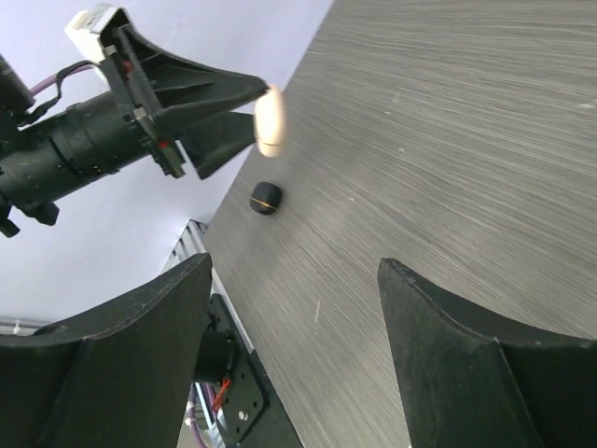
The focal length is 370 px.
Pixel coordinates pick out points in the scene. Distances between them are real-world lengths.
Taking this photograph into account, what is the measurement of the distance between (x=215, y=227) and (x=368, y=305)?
357 millimetres

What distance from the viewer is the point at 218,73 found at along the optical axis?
27.6 centimetres

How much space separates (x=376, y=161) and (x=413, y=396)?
0.310 m

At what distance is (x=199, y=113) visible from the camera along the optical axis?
0.259 meters

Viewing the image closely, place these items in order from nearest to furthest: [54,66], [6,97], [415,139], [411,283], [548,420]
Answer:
[548,420] < [411,283] < [6,97] < [415,139] < [54,66]

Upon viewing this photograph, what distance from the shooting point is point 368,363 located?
0.319 m

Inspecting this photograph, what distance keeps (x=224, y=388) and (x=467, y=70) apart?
1.427ft

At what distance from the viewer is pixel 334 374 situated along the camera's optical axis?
13.54 inches

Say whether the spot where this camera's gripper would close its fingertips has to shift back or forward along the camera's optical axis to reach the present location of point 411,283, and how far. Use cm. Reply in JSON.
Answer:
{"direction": "back", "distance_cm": 3.8}

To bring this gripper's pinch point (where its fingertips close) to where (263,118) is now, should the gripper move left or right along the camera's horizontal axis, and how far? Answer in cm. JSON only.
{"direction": "left", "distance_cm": 2.5}

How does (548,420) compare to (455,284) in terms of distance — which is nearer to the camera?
(548,420)

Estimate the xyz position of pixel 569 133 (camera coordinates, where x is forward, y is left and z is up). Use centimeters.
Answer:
(25.5, -19.0, 6.4)

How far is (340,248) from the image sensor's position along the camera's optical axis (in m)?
0.388

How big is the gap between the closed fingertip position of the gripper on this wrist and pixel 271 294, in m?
0.310

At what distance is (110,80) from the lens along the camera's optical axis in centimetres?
26.8

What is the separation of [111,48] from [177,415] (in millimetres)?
283

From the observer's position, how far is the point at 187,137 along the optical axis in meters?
0.313

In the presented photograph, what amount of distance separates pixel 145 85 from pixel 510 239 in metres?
0.282

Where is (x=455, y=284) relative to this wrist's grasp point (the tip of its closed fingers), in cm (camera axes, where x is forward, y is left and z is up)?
(13.5, -12.4, -2.9)

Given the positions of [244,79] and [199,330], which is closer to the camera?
[199,330]

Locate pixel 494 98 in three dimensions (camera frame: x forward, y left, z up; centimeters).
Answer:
(30.7, -16.5, 10.6)

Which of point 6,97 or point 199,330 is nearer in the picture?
point 199,330

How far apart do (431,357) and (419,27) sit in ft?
1.344

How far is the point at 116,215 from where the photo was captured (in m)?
0.635

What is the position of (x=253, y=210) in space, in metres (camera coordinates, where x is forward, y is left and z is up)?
(0.545, 0.070, 0.020)

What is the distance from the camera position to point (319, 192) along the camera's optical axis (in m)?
0.441

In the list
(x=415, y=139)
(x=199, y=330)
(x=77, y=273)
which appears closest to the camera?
(x=199, y=330)
